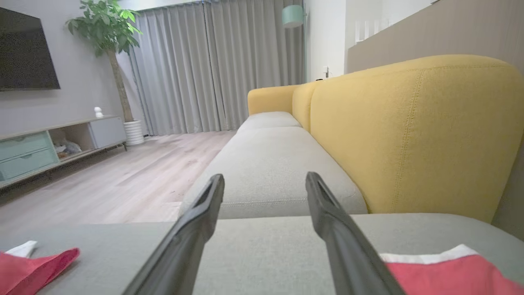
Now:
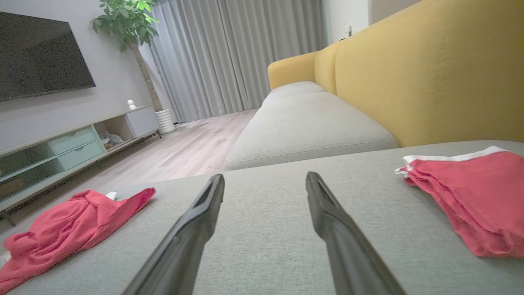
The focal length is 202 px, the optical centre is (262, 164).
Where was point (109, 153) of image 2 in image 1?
[62, 163]
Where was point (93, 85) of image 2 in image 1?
[57, 87]
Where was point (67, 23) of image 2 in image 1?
[38, 19]
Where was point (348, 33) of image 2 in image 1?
[326, 74]
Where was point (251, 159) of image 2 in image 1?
hidden
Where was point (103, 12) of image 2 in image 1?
[82, 14]
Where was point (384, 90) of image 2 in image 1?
[354, 143]
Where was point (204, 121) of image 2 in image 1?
[177, 137]
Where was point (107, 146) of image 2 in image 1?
[62, 154]
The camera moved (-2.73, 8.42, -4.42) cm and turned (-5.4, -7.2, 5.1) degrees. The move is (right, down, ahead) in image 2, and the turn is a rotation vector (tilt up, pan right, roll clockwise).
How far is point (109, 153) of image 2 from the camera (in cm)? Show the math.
Match in image 1: (62, 163)
Lens distortion: too large to triangulate
Depth by eye ≈ 216.1 cm
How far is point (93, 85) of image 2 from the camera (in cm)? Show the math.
Match in image 1: (57, 87)
Lens distortion: too large to triangulate
Depth by eye ≈ 235.4 cm
